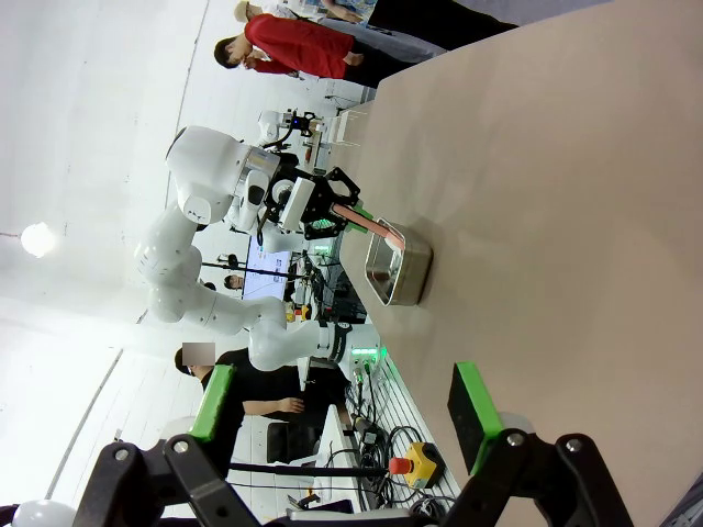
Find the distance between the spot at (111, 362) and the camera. 324.4 centimeters.
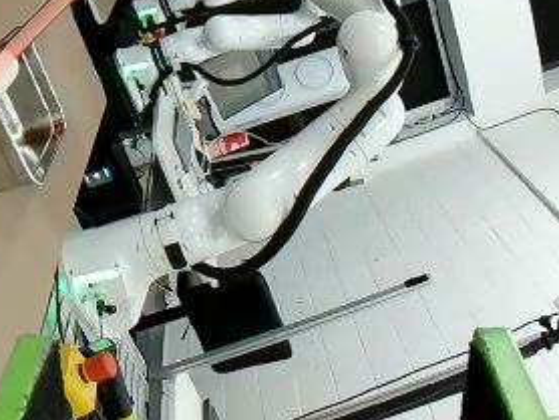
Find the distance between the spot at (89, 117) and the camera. 109.6 centimeters.
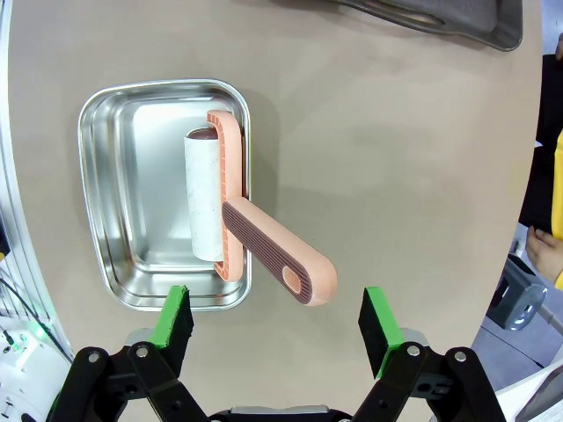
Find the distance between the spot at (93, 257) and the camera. 28.9 centimeters.
